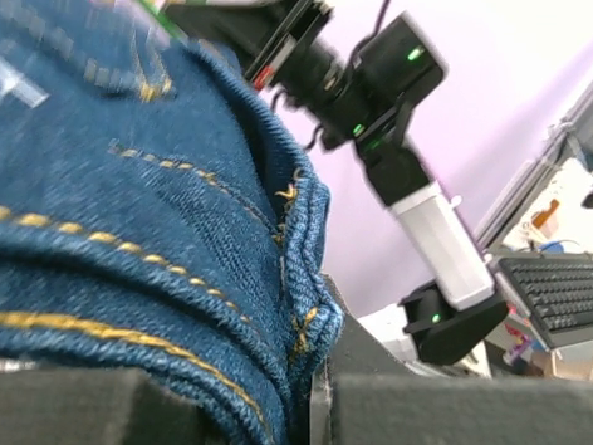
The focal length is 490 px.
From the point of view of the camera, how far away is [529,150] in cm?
75.7

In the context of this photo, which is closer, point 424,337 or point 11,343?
point 11,343

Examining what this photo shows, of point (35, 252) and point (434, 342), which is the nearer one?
point (35, 252)

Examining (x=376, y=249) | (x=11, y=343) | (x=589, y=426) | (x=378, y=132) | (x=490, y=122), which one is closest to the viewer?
(x=589, y=426)

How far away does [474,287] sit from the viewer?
0.571 m

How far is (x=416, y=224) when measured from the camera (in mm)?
532

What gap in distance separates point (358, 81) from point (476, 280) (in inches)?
10.80

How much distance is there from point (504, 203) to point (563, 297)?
170 millimetres

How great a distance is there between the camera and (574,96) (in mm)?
698

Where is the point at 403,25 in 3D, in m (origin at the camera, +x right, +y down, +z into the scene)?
(0.099, -0.180, 0.444)

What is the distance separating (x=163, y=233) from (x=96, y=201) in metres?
0.013

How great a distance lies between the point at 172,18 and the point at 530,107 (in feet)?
1.861

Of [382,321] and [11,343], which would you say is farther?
[382,321]

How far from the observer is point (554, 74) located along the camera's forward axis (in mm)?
700

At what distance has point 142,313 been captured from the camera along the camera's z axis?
0.078 m

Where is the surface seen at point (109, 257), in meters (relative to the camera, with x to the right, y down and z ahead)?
(-0.030, 0.005, 0.079)

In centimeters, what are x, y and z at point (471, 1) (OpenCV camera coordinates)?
(25.0, -31.4, 68.3)

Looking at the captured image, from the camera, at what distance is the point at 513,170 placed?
776 mm

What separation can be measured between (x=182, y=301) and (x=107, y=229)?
1.8cm

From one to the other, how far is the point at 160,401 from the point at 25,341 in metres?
0.044

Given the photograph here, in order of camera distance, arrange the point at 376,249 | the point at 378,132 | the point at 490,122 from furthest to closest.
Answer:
the point at 376,249 → the point at 490,122 → the point at 378,132

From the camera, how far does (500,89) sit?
72.6 centimetres

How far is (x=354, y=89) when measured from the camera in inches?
18.16
